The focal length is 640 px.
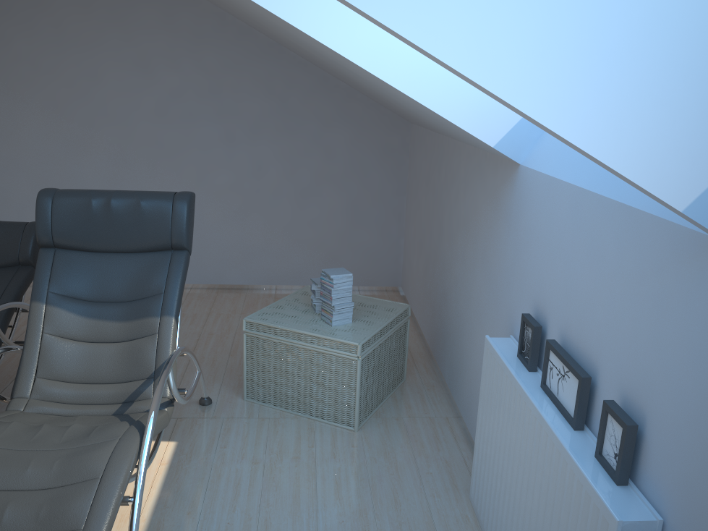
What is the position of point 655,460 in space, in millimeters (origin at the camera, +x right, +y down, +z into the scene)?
(765, 495, 1626)

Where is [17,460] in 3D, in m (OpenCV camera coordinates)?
(-1.15, 0.67, 2.20)

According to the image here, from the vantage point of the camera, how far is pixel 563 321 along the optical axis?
2.21 meters

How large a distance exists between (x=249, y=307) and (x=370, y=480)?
2527mm

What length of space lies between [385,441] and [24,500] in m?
1.80

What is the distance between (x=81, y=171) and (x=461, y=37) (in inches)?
192

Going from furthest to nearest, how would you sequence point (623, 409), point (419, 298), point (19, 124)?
1. point (19, 124)
2. point (419, 298)
3. point (623, 409)

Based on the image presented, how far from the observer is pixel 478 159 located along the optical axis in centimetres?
333

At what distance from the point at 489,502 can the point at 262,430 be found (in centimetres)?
134

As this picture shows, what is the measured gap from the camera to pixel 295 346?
3.50 meters

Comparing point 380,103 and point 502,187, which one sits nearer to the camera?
point 502,187

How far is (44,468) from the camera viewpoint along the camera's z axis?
2.17 m

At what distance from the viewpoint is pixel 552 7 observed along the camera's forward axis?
119 centimetres

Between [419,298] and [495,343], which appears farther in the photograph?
[419,298]

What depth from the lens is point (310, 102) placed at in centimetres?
535

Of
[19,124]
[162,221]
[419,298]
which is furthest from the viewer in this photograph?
[19,124]

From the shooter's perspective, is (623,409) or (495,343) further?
(495,343)

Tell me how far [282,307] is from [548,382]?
76.6 inches

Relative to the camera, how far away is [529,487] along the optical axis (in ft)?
7.09

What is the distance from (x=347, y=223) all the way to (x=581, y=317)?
371 centimetres

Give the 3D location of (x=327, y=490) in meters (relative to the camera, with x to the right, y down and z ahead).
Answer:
(-0.12, 1.03, 2.95)

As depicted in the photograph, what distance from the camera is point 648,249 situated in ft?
5.50

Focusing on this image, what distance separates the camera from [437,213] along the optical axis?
4.30m
